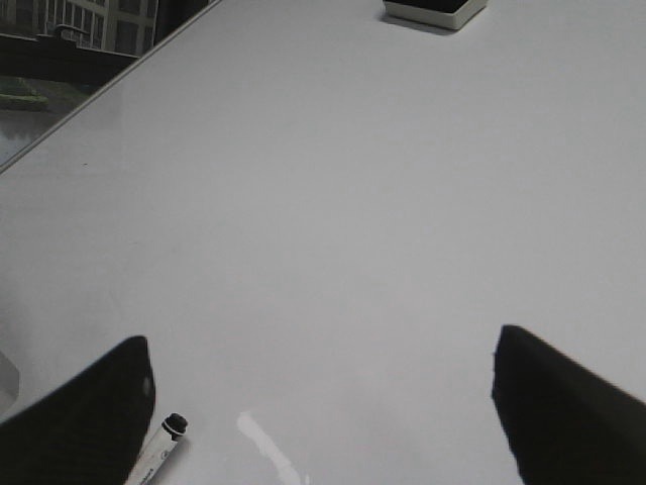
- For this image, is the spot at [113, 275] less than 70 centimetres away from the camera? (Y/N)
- Y
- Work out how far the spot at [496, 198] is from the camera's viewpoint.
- Around 38.0 centimetres.
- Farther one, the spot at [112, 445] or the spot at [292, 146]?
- The farther one is the spot at [292, 146].
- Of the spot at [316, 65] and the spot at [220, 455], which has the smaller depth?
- The spot at [220, 455] is closest.
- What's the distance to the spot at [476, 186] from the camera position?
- Roughly 39.4 centimetres.
